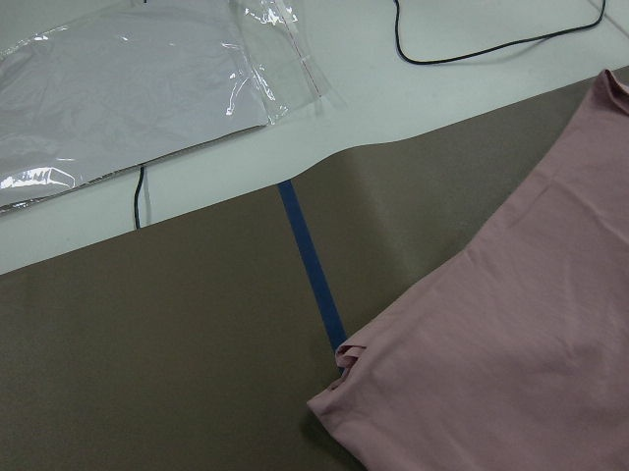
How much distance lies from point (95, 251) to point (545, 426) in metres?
0.301

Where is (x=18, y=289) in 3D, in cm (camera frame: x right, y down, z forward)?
(-20.7, 3.6, 31.8)

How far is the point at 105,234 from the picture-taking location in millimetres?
461

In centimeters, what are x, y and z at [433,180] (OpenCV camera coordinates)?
(8.2, -4.0, 31.4)

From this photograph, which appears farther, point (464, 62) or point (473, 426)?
point (464, 62)

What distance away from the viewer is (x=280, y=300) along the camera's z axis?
0.286m

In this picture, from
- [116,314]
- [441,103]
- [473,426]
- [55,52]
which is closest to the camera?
[473,426]

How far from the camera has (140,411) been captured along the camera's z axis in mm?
265

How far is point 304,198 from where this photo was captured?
12.67 inches

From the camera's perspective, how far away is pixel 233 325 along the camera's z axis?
283mm

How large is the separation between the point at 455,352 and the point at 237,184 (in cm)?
29.1

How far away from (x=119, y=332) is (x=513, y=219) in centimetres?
26.1

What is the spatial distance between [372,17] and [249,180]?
0.278 m

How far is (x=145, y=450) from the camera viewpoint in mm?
253

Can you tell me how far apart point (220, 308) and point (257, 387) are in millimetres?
56

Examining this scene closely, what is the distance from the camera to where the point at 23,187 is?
0.504 metres

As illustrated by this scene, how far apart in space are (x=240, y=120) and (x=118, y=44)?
0.780 ft

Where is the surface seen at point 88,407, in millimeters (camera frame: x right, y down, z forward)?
(-134, 101, 270)

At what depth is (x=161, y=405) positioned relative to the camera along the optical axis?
0.265 metres

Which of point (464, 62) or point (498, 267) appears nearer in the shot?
point (498, 267)

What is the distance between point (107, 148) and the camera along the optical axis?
1.693 feet

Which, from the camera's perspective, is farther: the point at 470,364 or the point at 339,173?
the point at 339,173

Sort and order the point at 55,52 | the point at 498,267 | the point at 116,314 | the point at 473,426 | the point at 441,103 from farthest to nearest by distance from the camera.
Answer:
the point at 55,52 → the point at 441,103 → the point at 116,314 → the point at 498,267 → the point at 473,426
